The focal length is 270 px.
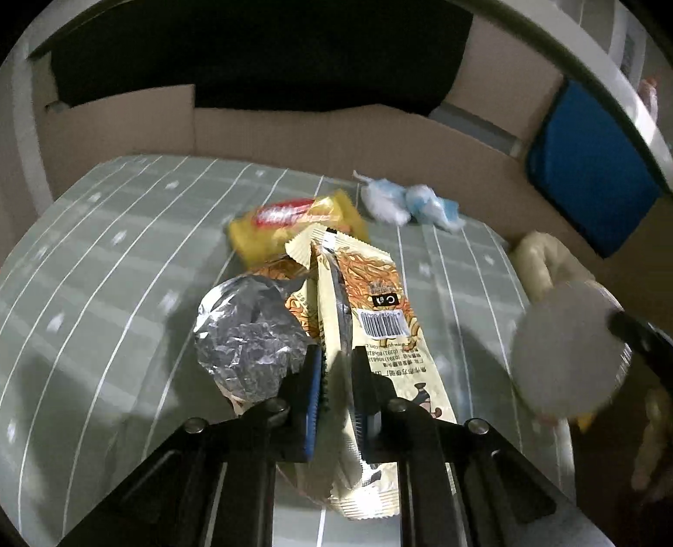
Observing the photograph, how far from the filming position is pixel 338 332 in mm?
122

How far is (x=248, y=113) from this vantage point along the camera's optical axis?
0.273 m

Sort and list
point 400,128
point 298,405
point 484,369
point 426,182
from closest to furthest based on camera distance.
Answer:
point 298,405 → point 484,369 → point 400,128 → point 426,182

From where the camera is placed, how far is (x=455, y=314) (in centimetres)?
20.0

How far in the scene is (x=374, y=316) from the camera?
0.145m

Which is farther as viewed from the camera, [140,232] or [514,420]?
[140,232]

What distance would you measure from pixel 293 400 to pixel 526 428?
0.176 meters

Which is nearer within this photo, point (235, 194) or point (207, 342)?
point (207, 342)

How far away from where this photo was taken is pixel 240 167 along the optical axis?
298 mm

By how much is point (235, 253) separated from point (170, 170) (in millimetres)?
186

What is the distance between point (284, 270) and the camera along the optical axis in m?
0.156

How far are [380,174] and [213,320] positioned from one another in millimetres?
276

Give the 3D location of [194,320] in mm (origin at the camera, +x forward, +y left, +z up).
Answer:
(146, 87, -28)

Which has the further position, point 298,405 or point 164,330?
point 164,330

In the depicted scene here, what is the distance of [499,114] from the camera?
0.239 m

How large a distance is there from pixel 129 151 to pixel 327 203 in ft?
1.179

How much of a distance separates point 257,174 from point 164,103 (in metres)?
0.188

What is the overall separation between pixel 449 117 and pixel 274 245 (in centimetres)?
25.9

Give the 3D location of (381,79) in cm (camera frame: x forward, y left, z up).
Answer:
(22.5, -4.7, 20.5)

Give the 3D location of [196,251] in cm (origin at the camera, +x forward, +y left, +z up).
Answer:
(18.6, 10.8, 1.8)

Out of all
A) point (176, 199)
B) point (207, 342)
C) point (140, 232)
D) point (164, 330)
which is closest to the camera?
point (207, 342)

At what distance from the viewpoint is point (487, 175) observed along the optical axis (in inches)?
11.79

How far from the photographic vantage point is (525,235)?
1.148 feet
